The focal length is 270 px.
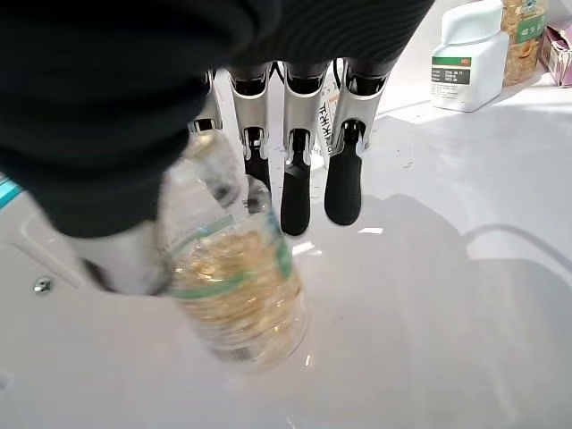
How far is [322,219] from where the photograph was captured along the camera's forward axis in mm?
183

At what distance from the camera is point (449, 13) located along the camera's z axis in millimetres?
202

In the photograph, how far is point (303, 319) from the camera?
0.128 meters

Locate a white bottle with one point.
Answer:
(470, 53)

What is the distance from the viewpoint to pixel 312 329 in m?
0.129
